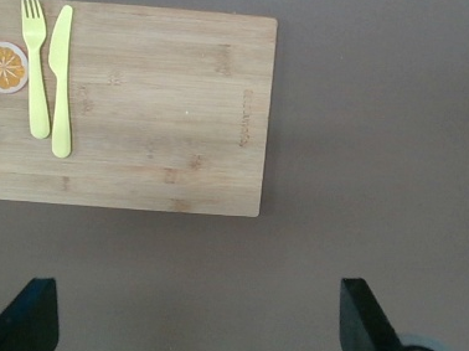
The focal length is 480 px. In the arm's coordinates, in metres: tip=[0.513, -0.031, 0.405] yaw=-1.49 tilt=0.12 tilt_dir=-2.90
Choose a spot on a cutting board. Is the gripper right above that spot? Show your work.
Cutting board: at (171, 83)
Where the gripper would land: (214, 90)
Error right in the image: about -0.048 m
Error up in the image: about 0.009 m
Image right, in the arm's axes = (cos(yaw), sin(yaw)) = (cos(-1.49), sin(-1.49)) = (0.081, -0.997)
Image up, in the arm's axes = (-sin(yaw), cos(yaw)) = (0.997, 0.081)
Move = error right * image right + error up * image up = -0.048 * (0.081, -0.997) + 0.009 * (0.997, 0.081) = (0.005, 0.049) m
Goal = tip + move = (0.513, -0.031) + (0.005, 0.049) = (0.518, 0.018) m
Distance to move = sqrt(0.005^2 + 0.049^2) = 0.049 m
Lined up (within 0.02 m)? 0.049 >= 0.02, so no
